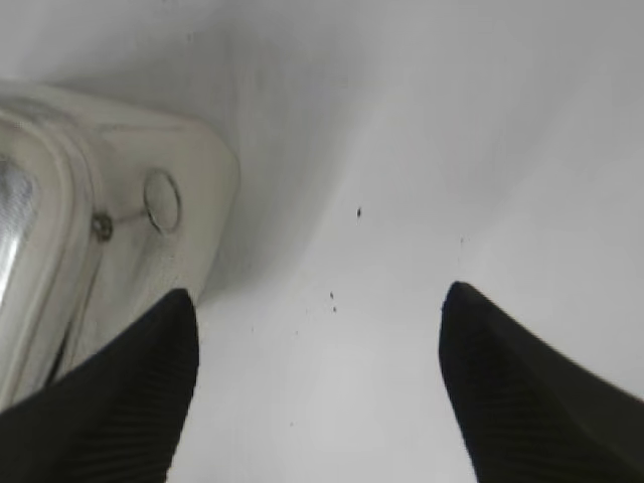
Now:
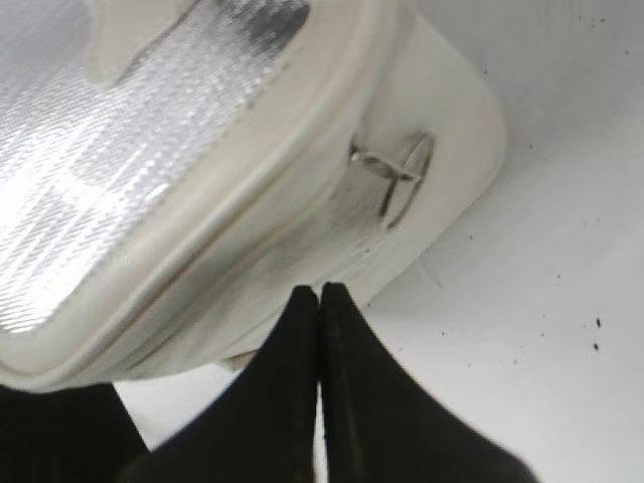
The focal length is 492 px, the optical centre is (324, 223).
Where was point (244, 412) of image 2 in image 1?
on the gripper
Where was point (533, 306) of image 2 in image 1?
[317, 344]
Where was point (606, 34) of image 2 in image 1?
[307, 182]
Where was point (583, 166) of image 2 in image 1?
[318, 260]
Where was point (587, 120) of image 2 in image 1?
[312, 233]
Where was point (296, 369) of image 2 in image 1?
on the gripper
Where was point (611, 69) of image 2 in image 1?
[315, 203]
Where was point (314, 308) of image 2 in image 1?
on the gripper
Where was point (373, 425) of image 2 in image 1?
on the gripper
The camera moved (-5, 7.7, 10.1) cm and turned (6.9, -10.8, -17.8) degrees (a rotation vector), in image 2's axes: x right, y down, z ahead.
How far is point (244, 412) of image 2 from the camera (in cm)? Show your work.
Match in image 1: it moves with the camera, so can't triangulate
Depth by eye ≈ 7.0 cm
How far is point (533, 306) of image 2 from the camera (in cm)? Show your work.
Match in image 1: (317, 344)
Lens distortion: small
Without the rotation = (317, 344) rotated by (-6.9, 10.8, 17.8) degrees = (362, 416)
Disparity in x = 362 - 533 = -171 px
Pixels from centre = 362 - 324 = 38 px
Depth = (focal length * move right - pixels from centre * move ahead) / disparity = (492 * (-5) - 38 * 10.1) / (-171) = (-2460 - 383.8) / (-171) = -2843.8 / (-171) = 16.6 cm
